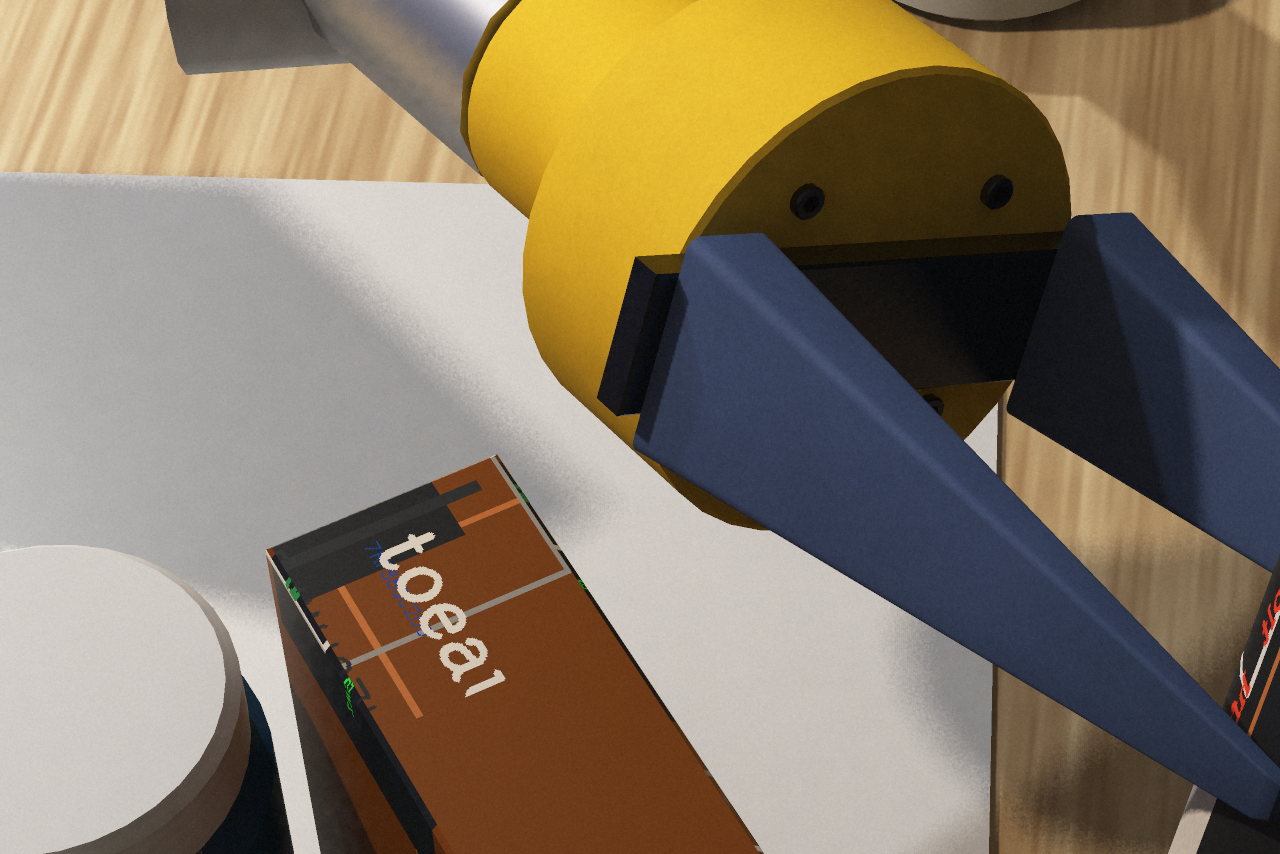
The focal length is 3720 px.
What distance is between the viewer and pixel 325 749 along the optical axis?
52.8 centimetres

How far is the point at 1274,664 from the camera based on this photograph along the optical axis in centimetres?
42.4

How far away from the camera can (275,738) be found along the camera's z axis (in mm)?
700

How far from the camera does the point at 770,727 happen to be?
27.44 inches

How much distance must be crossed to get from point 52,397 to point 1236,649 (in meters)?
0.244

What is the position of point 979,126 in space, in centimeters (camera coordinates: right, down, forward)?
(4.7, -4.1, 51.0)

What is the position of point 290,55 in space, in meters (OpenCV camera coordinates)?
(-0.057, -0.061, 0.606)

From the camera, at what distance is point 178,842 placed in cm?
51.0

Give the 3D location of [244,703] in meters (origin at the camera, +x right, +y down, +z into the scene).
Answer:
(-0.056, 0.039, 0.522)

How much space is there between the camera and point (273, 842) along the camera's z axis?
0.534 metres

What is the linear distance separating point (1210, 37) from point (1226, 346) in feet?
1.083

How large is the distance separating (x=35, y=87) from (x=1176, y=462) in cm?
38.9

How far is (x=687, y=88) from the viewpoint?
1.646 ft

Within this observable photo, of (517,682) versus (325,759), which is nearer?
(517,682)

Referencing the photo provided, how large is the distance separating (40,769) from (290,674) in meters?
0.040

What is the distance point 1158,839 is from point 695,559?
108mm

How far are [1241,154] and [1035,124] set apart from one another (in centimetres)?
29.0

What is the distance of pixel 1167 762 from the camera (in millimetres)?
431

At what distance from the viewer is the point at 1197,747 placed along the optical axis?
42.7cm

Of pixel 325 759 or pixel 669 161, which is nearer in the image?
pixel 669 161
